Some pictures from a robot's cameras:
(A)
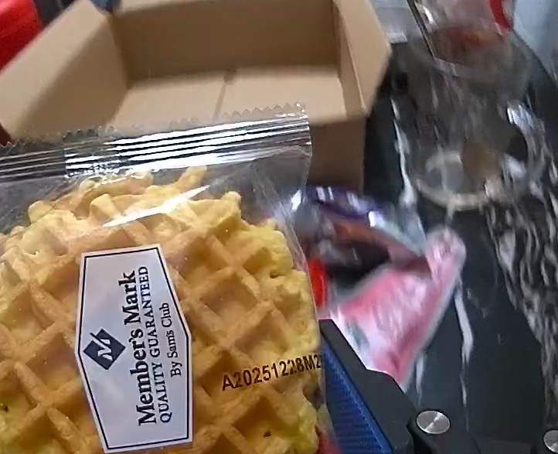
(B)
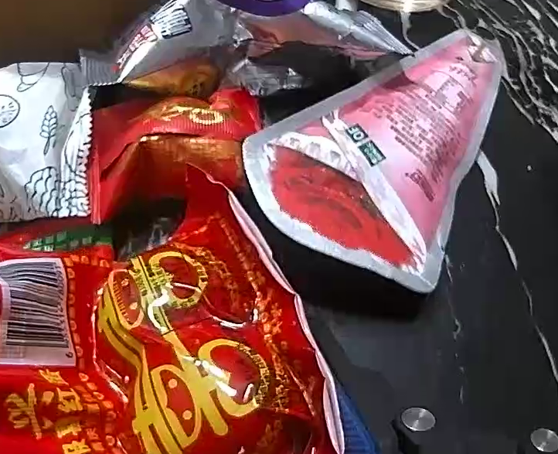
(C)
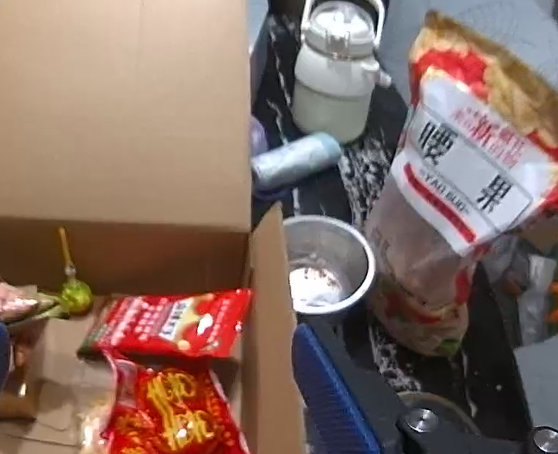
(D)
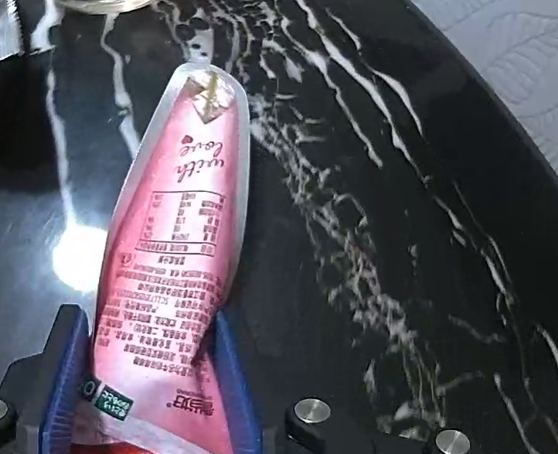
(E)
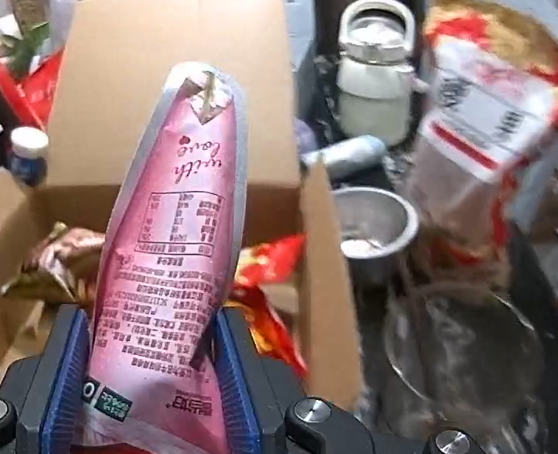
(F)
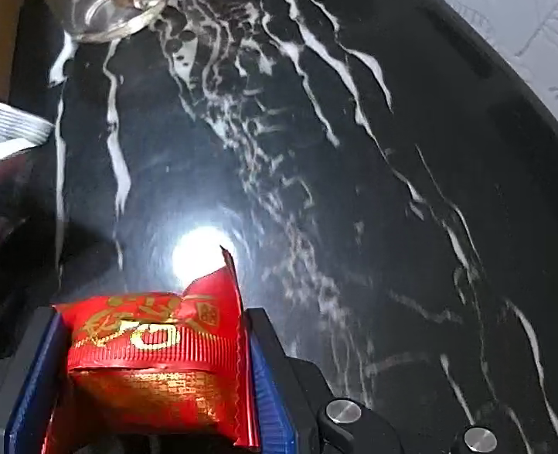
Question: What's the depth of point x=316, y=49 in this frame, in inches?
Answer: 8.5

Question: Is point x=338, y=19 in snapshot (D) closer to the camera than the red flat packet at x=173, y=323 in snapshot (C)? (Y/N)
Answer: Y

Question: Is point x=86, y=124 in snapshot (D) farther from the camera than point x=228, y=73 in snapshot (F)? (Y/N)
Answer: N

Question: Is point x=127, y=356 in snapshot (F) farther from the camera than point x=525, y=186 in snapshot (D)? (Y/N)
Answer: N

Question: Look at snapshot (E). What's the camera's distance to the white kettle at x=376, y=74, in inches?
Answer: 22.2

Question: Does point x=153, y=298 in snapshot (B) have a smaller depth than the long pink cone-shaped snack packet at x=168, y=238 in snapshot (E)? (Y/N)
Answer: Y

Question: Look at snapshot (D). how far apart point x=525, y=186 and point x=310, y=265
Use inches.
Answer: 4.4

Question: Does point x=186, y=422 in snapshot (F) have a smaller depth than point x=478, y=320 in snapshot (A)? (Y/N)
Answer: Y

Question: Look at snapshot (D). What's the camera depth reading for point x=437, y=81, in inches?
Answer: 8.7

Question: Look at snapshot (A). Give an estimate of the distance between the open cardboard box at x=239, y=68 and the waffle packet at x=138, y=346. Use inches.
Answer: 17.4

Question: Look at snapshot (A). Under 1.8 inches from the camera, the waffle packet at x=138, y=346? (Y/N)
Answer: N

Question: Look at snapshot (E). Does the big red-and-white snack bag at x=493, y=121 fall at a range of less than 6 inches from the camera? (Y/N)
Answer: N

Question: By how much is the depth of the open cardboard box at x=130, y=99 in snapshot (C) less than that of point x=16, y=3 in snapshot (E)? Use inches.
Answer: 7.4

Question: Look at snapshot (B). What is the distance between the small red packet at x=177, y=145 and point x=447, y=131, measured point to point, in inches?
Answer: 3.8

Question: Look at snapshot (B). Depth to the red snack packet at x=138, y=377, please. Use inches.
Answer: 3.6

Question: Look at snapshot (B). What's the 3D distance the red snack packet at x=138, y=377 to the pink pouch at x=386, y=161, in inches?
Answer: 3.9

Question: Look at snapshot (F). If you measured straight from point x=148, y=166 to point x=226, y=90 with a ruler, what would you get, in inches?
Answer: 2.0

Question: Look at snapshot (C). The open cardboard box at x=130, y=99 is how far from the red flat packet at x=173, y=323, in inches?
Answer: 6.7

